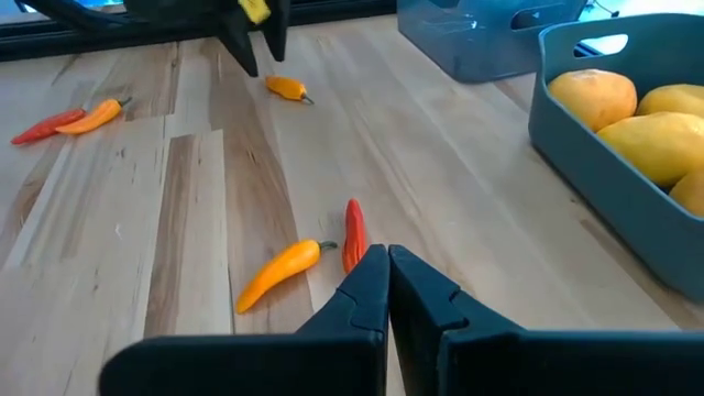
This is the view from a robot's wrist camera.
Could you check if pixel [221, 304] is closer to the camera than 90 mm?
No

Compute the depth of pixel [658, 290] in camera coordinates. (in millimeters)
Roughly 196 mm

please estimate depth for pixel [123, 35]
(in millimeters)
Roughly 432 mm

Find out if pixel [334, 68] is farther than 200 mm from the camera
Yes

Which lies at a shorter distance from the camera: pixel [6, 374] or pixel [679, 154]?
Pixel [6, 374]

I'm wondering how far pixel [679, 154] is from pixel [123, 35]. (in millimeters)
Roughly 555 mm

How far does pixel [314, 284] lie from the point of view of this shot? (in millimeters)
Roughly 203 mm

